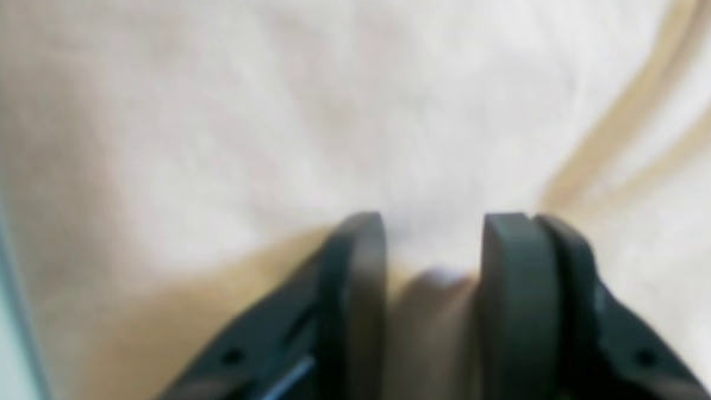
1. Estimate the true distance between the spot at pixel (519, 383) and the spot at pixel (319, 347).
approx. 28mm
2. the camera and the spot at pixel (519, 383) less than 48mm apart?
nope
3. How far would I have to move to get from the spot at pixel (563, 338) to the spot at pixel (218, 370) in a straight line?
approx. 46mm
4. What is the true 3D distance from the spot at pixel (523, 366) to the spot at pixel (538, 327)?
approx. 6mm
